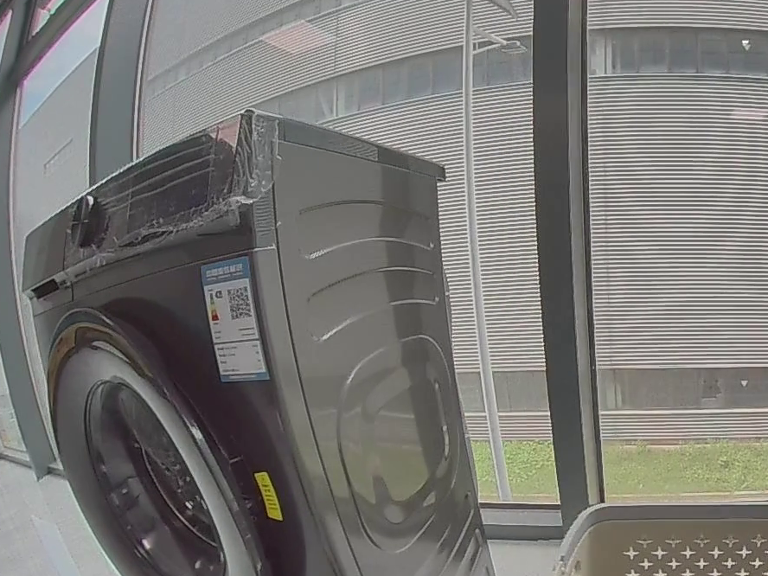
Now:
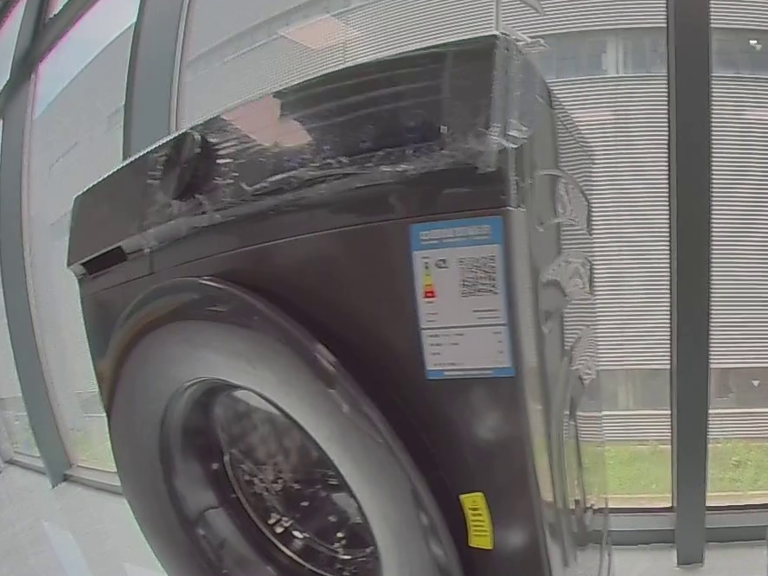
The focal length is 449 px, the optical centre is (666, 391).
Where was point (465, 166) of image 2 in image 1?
[222, 221]
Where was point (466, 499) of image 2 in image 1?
[258, 478]
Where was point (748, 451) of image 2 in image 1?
[645, 450]
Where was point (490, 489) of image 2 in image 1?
[274, 470]
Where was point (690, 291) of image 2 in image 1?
[555, 293]
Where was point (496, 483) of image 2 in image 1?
[278, 466]
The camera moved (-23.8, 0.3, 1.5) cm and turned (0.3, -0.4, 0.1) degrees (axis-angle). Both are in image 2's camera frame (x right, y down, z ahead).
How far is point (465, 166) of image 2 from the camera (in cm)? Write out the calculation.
In image 1: (222, 221)
Lens distortion: too large to triangulate
Depth: about 25.1 cm
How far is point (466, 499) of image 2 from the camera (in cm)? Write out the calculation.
In image 1: (258, 478)
Lens distortion: too large to triangulate
Depth: about 32.9 cm
